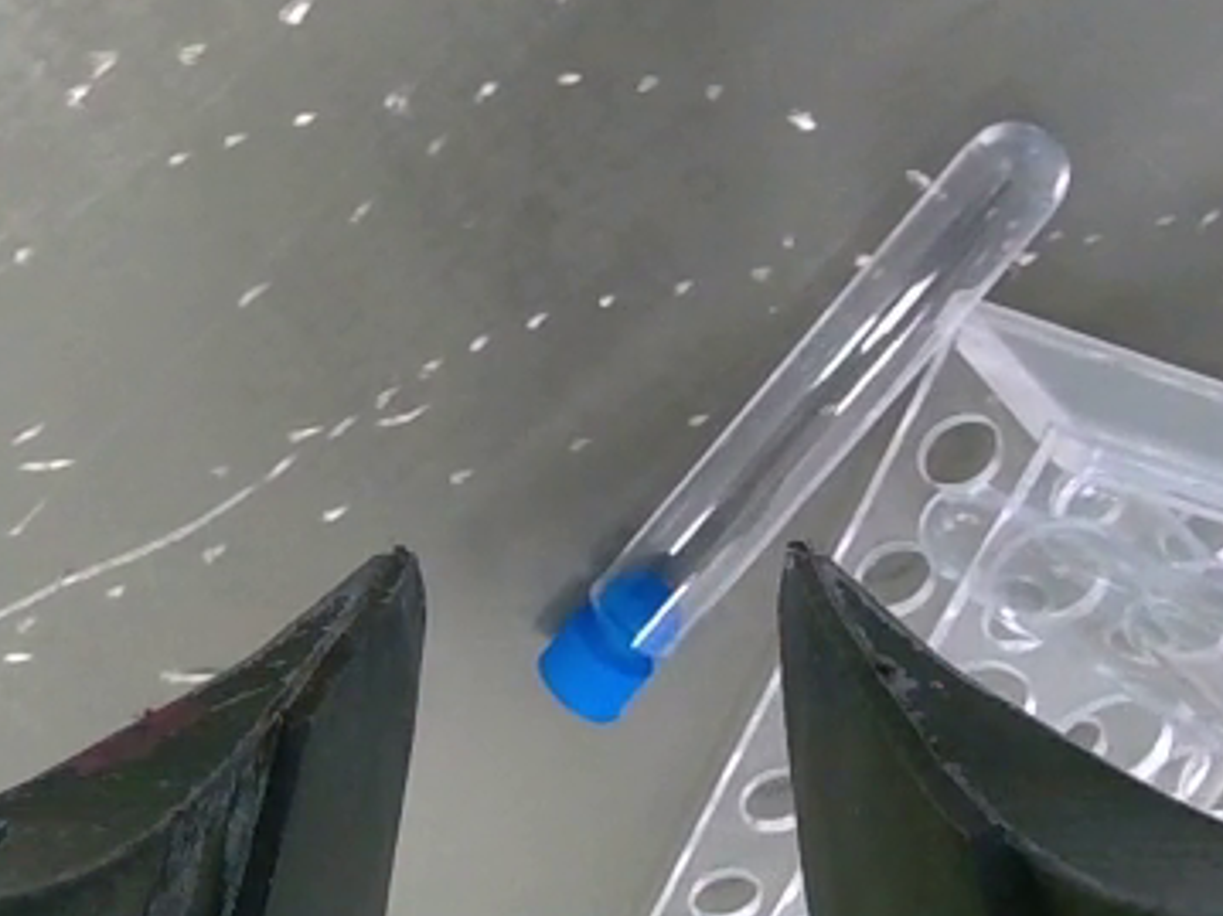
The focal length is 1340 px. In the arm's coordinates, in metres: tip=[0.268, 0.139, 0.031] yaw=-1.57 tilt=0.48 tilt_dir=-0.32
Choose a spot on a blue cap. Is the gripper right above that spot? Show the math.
Blue cap: at (591, 669)
Where the gripper would land: (577, 500)
Gap right in the image: about 0.000 m
Gap up in the image: about -0.019 m
Image right, in the arm's axes = (cos(yaw), sin(yaw)) = (cos(-1.57), sin(-1.57)) = (0.001, -1.000)
Image up, in the arm's axes = (-sin(yaw), cos(yaw)) = (1.000, 0.001)
Move = gap right * image right + gap up * image up = 0.000 * (0.001, -1.000) + (-0.019) * (1.000, 0.001) = (-0.019, 0.000) m
New position = tip + move = (0.268, 0.139) + (-0.019, 0.000) = (0.249, 0.139) m
Distance to move = sqrt((-0.019)^2 + 0.000^2) = 0.019 m
Lined up (within 0.02 m)? 0.019 < 0.02, so yes
